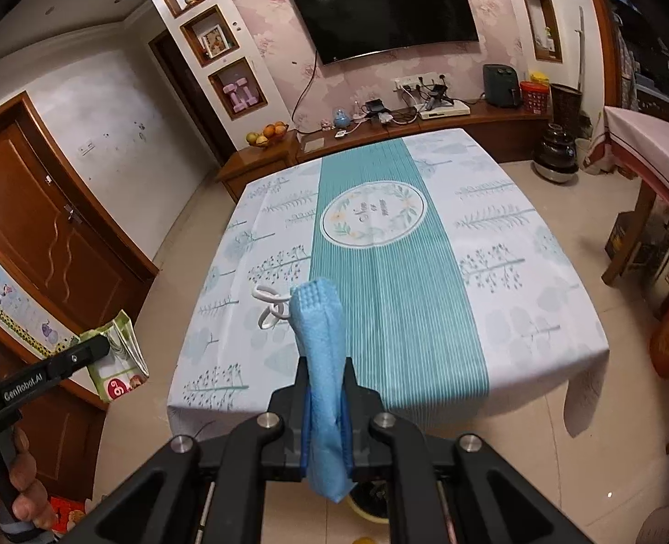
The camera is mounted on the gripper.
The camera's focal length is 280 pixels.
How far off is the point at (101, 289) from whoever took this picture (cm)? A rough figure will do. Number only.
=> 163
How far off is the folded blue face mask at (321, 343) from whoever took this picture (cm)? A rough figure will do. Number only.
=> 11
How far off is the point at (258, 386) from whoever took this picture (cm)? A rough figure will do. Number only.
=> 35
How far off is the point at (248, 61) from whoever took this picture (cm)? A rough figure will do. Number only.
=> 137
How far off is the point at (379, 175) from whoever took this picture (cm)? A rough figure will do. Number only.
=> 60
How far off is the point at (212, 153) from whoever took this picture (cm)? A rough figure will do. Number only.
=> 317
